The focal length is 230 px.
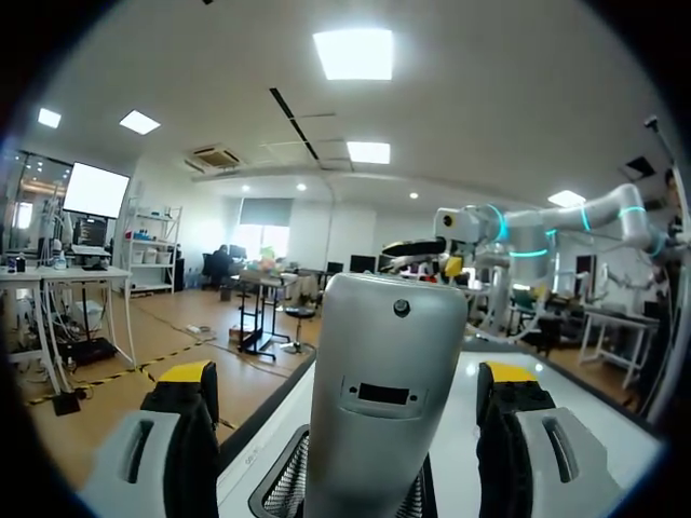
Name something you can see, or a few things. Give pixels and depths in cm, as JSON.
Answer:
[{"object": "probe", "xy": [383, 400], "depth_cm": 7.3}]

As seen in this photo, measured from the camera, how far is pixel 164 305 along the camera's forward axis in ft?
8.754

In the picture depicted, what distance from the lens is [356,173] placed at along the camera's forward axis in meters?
3.769

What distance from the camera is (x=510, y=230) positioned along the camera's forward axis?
425mm

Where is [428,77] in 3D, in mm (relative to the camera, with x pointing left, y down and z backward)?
(-678, -1659, -1396)

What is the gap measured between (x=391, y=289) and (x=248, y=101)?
9.259ft

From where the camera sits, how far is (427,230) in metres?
4.904

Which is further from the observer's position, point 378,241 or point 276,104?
point 378,241

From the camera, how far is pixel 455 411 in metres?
0.271

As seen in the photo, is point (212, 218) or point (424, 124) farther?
point (212, 218)

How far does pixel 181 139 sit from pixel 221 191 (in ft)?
7.477

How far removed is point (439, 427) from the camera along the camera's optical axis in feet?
0.770

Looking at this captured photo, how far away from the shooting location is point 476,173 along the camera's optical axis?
9.856 feet

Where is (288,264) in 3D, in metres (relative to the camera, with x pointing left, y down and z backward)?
(1.369, -0.039, -4.957)

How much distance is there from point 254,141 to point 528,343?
173.72 inches

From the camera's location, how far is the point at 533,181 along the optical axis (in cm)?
261.4

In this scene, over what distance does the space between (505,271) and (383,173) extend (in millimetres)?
2672

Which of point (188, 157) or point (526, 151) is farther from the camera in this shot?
point (188, 157)
